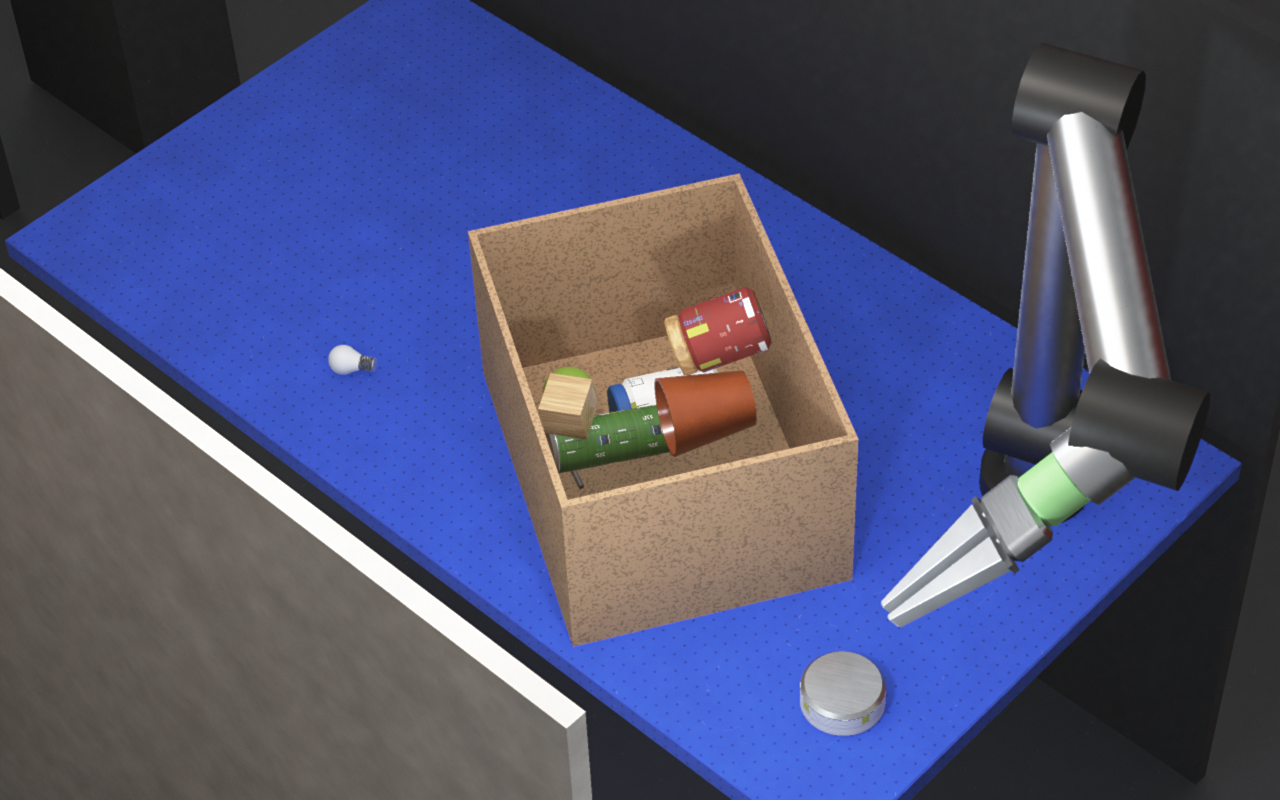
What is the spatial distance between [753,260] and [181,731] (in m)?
0.781

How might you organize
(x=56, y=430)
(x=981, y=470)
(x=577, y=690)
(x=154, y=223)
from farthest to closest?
(x=577, y=690), (x=154, y=223), (x=981, y=470), (x=56, y=430)

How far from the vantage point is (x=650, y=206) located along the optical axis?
289.2 centimetres

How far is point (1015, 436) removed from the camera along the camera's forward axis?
277.4 cm

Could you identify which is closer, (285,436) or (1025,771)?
(285,436)

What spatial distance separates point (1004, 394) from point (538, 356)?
0.543 metres

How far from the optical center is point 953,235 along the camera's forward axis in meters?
3.081

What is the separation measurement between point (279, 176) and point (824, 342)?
27.81 inches

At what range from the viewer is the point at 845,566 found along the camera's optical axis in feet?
9.130

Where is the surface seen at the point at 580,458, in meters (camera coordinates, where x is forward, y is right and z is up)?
(2.812, -0.062, -0.061)

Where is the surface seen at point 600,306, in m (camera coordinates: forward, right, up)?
(2.981, -0.044, 0.103)

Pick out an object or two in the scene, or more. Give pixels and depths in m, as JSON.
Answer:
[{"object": "bulb", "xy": [350, 360], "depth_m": 3.002}, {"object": "jar", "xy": [718, 332], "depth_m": 2.743}]

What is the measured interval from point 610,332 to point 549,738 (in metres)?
1.047

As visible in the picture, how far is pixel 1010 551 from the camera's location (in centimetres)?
233.8

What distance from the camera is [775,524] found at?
2701 mm

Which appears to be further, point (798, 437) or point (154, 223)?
point (154, 223)

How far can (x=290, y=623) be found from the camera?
2.270 m

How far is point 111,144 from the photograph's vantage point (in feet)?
13.930
